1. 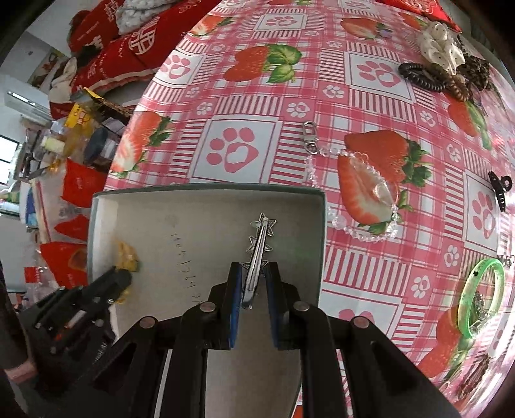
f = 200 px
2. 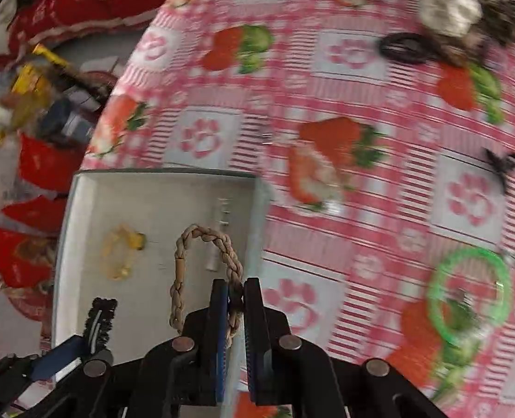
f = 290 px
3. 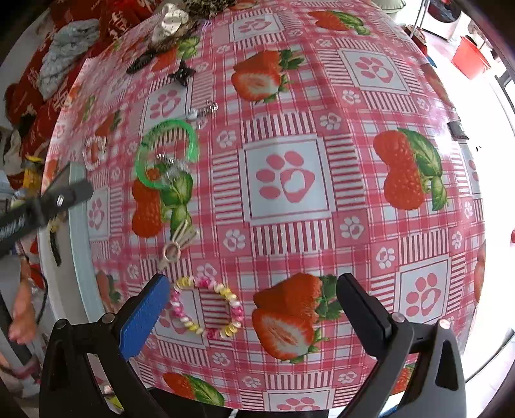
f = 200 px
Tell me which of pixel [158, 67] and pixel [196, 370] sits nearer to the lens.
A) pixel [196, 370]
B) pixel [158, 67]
A
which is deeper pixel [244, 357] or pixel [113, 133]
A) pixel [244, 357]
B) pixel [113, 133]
B
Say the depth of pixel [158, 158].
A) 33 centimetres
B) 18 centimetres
B
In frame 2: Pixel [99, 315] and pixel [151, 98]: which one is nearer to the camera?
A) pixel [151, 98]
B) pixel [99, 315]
B
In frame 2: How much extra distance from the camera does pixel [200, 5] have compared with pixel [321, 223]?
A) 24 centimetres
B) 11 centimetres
B
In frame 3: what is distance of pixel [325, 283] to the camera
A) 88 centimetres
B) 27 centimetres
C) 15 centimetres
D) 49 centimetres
C
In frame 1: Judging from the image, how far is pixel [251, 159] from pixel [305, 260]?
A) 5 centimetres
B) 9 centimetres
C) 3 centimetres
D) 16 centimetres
B
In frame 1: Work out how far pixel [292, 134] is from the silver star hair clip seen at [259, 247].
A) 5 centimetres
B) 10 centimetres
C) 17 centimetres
B
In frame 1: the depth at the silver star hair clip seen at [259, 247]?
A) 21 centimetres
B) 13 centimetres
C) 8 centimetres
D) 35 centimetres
B
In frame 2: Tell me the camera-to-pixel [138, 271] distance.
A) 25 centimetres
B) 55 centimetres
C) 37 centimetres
A
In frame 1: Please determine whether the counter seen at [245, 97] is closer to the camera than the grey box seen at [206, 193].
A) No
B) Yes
A
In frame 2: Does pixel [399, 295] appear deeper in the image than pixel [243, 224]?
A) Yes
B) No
B
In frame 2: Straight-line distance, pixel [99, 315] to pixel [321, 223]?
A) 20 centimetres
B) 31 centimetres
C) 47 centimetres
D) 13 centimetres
A
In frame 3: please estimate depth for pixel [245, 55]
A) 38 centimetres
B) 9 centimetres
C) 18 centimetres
C
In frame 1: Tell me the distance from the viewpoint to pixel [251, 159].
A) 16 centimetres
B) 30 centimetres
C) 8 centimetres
A
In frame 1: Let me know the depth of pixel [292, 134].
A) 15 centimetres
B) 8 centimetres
A
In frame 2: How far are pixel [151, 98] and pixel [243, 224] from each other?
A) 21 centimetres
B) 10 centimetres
A
